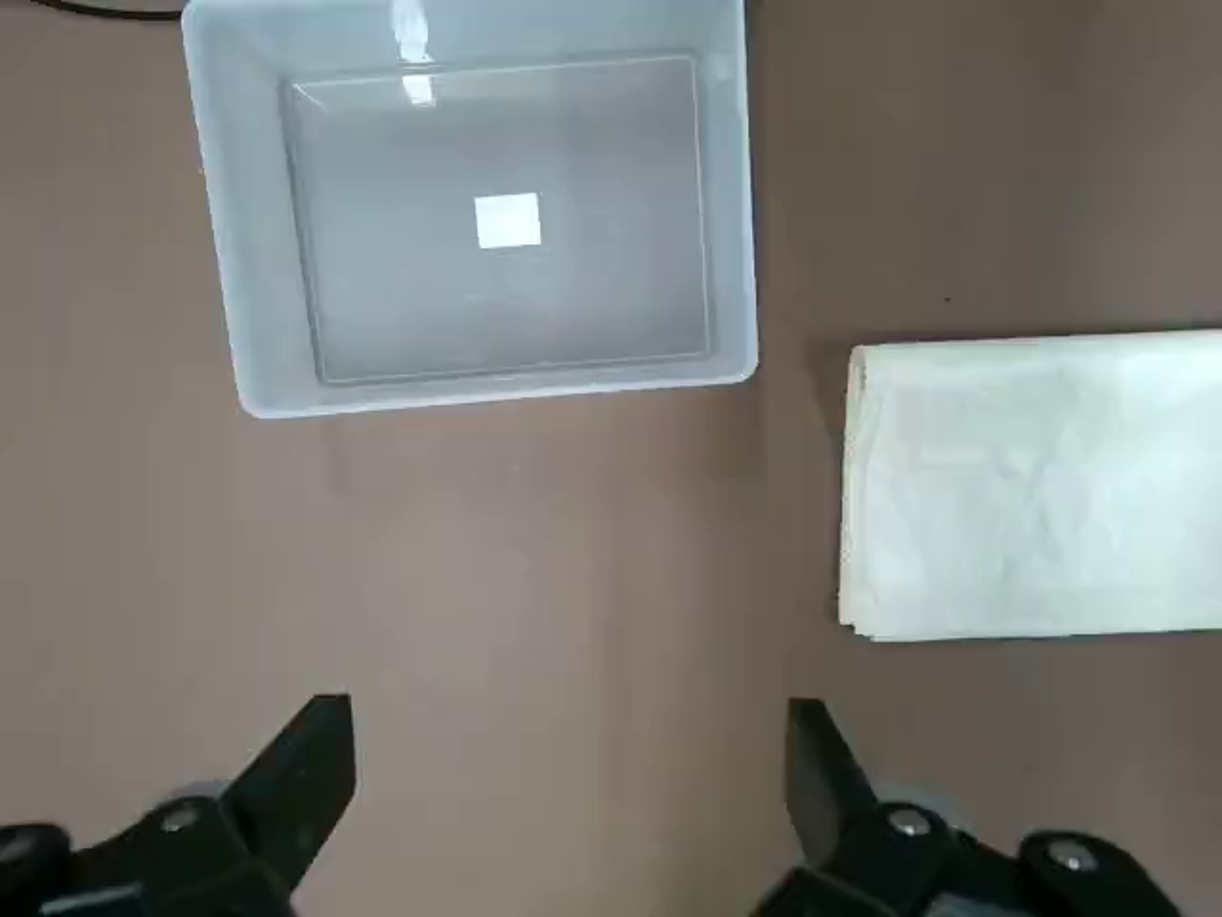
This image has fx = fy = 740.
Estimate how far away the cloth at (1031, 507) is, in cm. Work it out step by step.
Physical span ≈ 23.1 cm
Edge pixels: (1026, 341), (1035, 635)
Span in the image = sqrt((1035 - 1026)^2 + (635 - 341)^2) = 294 px
Depth = focal length * physical span / span in the image = 740 * 23.1 / 294 = 58.1 cm
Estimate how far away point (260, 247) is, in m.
0.483
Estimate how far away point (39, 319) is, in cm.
54.3
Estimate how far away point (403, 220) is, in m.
0.539
